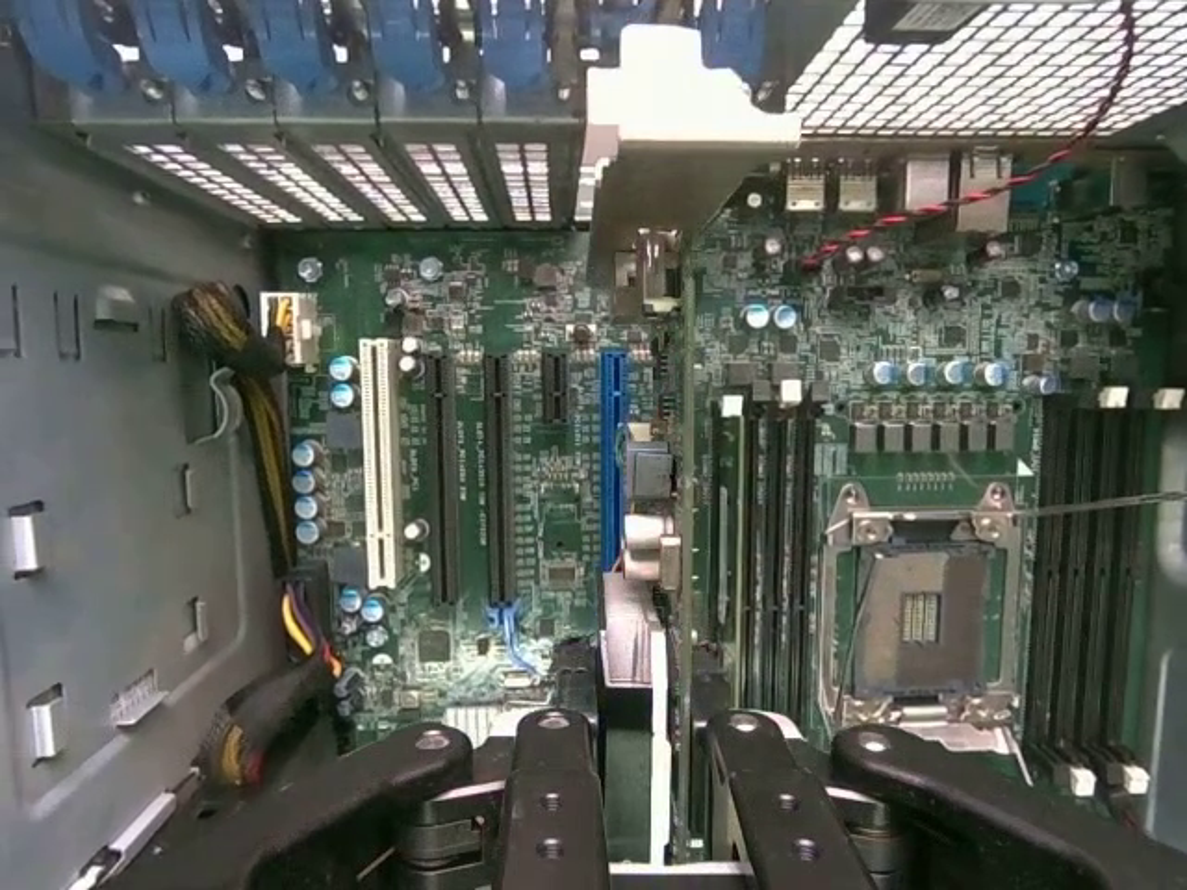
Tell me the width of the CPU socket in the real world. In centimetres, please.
7.7 cm.
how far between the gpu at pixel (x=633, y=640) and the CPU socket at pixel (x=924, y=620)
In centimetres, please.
18.4 cm.
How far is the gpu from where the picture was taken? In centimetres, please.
13.4 cm.
